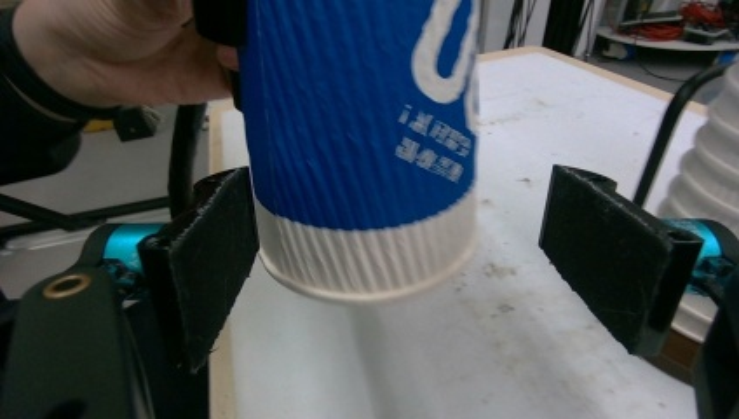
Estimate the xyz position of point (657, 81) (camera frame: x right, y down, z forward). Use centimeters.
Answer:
(163.5, -72.3, 212.8)

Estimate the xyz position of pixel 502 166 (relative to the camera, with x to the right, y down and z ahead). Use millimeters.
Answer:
(125, -39, 354)

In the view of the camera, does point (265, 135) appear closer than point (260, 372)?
Yes

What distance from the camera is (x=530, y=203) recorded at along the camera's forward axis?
30.9 centimetres

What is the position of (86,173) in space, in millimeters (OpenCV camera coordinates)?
(-1257, -156, 1670)

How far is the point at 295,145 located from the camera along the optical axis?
3.48 inches

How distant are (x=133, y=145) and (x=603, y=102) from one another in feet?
6.720

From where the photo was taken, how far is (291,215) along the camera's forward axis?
9.7 centimetres

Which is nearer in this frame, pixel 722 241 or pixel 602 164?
pixel 722 241

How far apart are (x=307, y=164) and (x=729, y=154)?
0.177 metres

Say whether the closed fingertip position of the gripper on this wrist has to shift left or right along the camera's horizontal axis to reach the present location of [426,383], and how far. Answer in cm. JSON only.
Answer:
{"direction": "right", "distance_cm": 2.1}

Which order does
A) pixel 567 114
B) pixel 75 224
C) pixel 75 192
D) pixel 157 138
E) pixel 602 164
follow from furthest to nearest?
pixel 157 138 > pixel 75 192 > pixel 75 224 > pixel 567 114 > pixel 602 164

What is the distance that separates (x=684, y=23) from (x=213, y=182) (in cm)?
326.5

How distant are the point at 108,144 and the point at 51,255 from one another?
37.04 inches

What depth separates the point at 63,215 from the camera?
1240 millimetres

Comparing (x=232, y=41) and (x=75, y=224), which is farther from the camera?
(x=75, y=224)

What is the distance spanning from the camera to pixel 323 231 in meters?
0.097

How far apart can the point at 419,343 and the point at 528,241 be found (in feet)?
0.386

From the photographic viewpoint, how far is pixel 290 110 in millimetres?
85

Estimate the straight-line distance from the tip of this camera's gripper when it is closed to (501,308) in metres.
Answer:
0.149

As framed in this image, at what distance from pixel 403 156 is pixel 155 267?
0.056 meters

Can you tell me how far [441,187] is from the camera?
96 millimetres

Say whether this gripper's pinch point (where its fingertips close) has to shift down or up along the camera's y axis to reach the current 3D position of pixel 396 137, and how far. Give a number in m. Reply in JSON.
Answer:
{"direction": "up", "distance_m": 0.023}

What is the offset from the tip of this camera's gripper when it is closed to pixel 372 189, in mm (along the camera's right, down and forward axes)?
(-8, -11, -22)

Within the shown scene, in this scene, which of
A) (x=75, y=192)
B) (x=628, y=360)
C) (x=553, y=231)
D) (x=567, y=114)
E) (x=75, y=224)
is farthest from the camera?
(x=75, y=192)

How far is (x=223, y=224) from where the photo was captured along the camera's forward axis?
0.087 meters

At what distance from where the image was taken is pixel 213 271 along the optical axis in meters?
0.081
